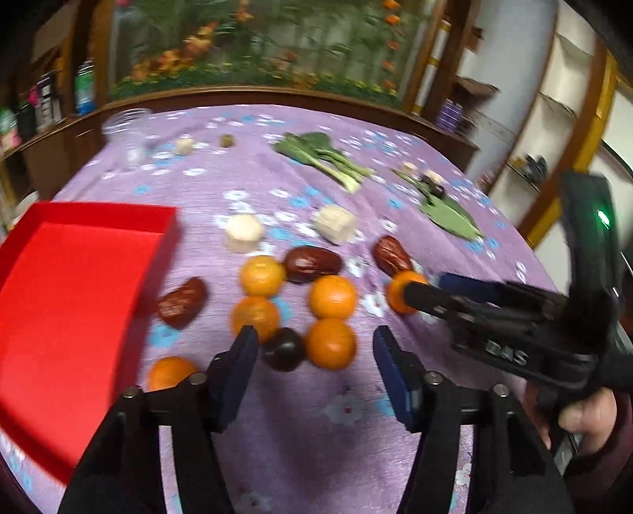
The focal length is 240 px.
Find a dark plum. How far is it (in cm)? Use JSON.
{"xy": [283, 349], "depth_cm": 13.8}
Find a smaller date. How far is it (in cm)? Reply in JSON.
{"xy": [182, 303], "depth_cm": 14.3}
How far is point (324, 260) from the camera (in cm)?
18.9
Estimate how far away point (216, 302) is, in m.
0.17
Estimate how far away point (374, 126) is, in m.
0.62
